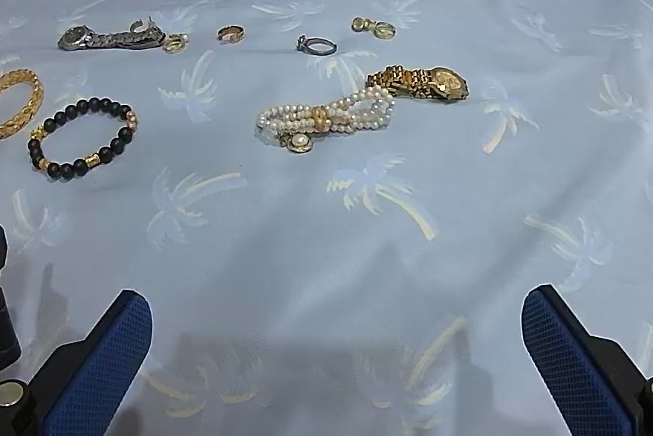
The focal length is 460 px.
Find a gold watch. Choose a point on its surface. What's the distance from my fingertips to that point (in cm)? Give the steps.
Where the fingertips would meet: at (342, 295), depth ≈ 12.9 cm
Gold watch: at (421, 81), depth ≈ 25.6 cm
Ahead = object depth − fingertip depth = 25.6 − 12.9 = 12.7 cm
Right of the fingertips ≈ 4.6 cm
Down from the fingertips ≈ -8.5 cm
Distance = √(ahead² + right² + down²) = √(12.7² + 4.6² + (-8.5)²) = 16.0 cm
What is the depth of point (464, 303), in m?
0.18
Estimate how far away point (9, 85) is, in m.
0.26
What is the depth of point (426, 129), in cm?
24.0
